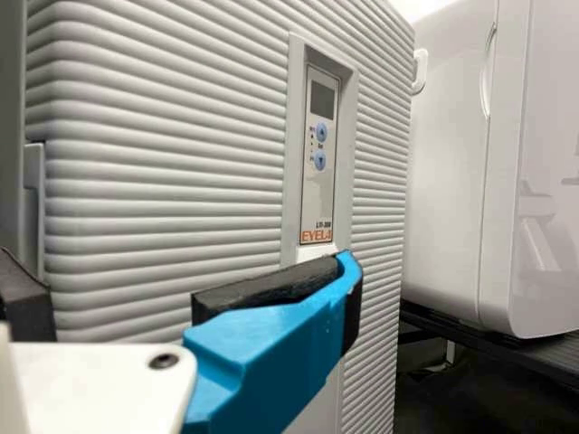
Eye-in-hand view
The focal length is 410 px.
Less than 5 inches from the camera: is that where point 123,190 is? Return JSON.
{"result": false}

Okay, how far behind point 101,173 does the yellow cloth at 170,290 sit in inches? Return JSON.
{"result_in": null}

